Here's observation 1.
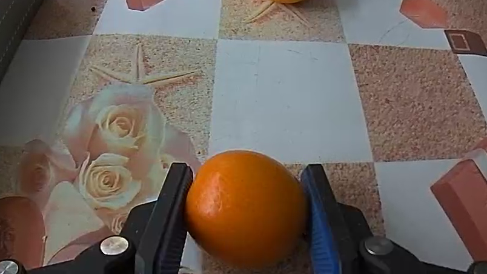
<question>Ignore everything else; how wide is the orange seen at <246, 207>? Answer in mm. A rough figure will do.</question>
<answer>33</answer>
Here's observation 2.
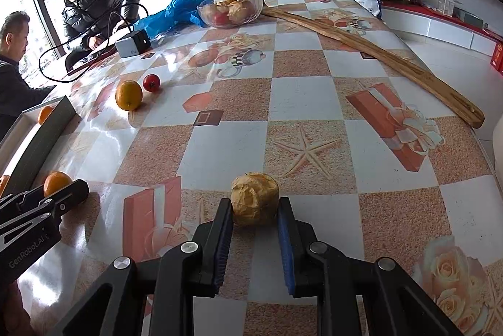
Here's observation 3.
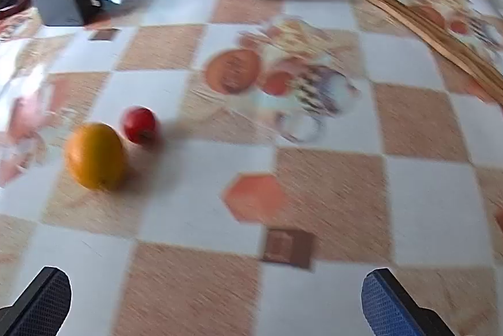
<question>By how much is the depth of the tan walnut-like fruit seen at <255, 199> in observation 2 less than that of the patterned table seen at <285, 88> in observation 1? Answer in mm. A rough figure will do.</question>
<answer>54</answer>
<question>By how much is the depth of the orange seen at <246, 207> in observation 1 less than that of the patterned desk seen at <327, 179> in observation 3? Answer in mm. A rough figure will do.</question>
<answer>91</answer>
